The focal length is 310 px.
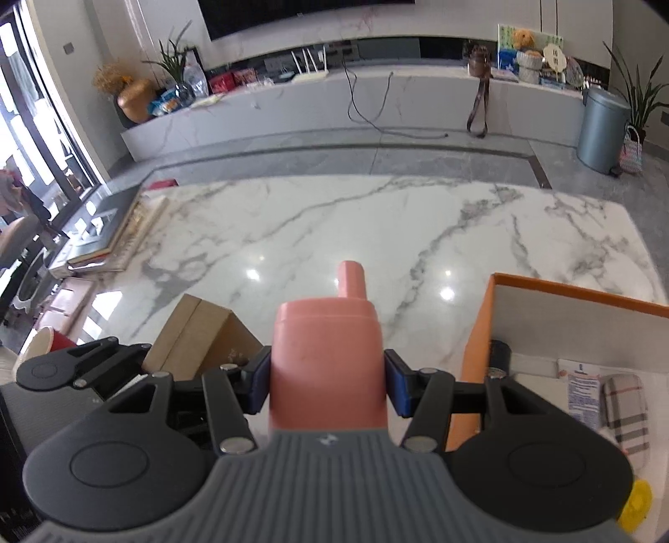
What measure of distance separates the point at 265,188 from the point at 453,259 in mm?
367

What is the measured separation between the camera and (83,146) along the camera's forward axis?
1.783 metres

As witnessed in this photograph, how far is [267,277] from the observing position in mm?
416

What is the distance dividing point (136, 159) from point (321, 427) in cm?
283.8

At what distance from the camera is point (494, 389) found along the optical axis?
7.7 cm

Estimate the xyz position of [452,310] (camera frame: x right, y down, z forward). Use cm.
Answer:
(13.8, 3.3, 33.2)

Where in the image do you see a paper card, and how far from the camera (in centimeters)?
[583, 397], 21.4 centimeters

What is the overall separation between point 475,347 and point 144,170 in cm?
248.1

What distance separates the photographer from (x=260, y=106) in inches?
63.05

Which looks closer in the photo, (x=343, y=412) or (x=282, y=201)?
(x=343, y=412)

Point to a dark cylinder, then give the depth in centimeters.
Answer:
(499, 355), 25.3 centimeters

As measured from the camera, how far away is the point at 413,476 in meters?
0.045

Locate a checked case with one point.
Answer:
(627,409)

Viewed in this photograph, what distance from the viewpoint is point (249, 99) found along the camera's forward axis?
1.576 metres

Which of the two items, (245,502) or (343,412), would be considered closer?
(245,502)

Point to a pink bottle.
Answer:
(328, 359)

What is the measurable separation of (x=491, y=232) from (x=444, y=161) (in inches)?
40.40

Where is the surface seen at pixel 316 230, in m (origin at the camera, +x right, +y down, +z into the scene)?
(-0.020, -0.075, 0.460)

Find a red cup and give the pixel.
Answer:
(50,343)

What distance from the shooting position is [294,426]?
0.338 ft

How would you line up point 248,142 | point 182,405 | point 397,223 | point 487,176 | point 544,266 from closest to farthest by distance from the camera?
point 182,405 → point 544,266 → point 397,223 → point 487,176 → point 248,142

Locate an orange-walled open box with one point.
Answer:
(476, 334)

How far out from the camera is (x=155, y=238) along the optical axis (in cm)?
54.1
